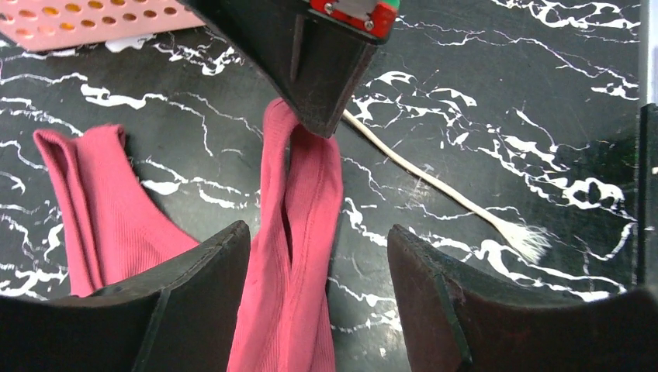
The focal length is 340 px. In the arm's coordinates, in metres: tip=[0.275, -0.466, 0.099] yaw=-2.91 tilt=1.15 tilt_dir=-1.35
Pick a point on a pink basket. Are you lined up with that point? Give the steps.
Pink basket: at (49, 25)
Going straight down, the gripper lands at: (315, 246)
Offset right in the picture ≈ -0.190 m
Offset up in the picture ≈ 0.151 m
Picture right, in the arm's axes = (cos(yaw), sin(yaw)) = (cos(-2.91), sin(-2.91)) = (-0.973, -0.230)
Picture up, in the arm's axes = (-sin(yaw), cos(yaw)) = (0.230, -0.973)
Move = offset right · picture right + offset up · picture up = -0.190 · (-0.973, -0.230) + 0.151 · (0.230, -0.973) = (0.220, -0.103) m
New position = tip + move = (0.275, -0.466) + (0.220, -0.103) = (0.495, -0.569) m
Distance to move = √(0.220² + (-0.103)²) = 0.243 m
Lined up (within 0.02 m)? 0.243 ≥ 0.02, so no
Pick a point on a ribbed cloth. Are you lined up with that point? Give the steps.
Ribbed cloth: at (122, 236)
Going straight down, the gripper lands at: (315, 246)
Offset right in the picture ≈ -0.130 m
Offset up in the picture ≈ 0.005 m
Picture right, in the arm's axes = (cos(yaw), sin(yaw)) = (cos(-2.91), sin(-2.91)) = (-0.973, -0.230)
Picture up, in the arm's axes = (-sin(yaw), cos(yaw)) = (0.230, -0.973)
Move = offset right · picture right + offset up · picture up = -0.130 · (-0.973, -0.230) + 0.005 · (0.230, -0.973) = (0.128, 0.025) m
New position = tip + move = (0.275, -0.466) + (0.128, 0.025) = (0.403, -0.441) m
Distance to move = √(0.128² + 0.025²) = 0.130 m
Lined up (within 0.02 m)? 0.130 ≥ 0.02, so no
